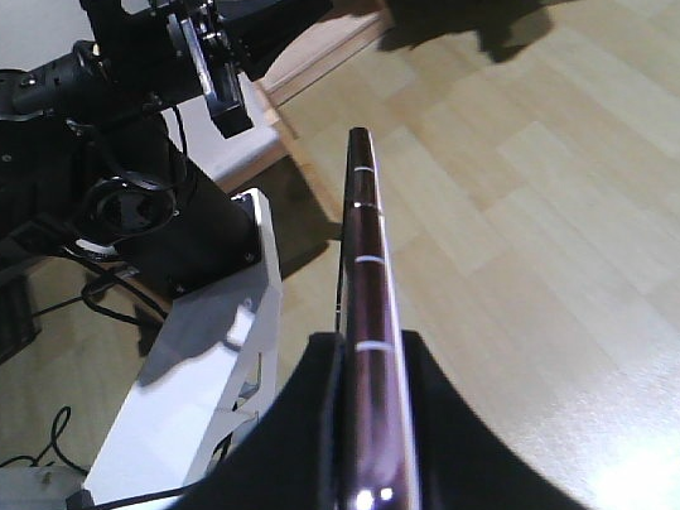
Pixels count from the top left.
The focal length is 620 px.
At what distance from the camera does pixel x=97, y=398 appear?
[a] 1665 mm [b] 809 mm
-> [a]
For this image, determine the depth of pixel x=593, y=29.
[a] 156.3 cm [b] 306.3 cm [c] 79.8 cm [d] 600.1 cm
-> [a]
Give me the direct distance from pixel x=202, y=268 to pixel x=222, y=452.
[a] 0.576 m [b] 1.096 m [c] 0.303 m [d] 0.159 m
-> [d]
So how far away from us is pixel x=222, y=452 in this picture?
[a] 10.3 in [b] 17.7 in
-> [b]
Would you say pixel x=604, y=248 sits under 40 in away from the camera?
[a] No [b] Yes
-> [a]
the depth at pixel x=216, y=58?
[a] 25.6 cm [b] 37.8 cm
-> [b]
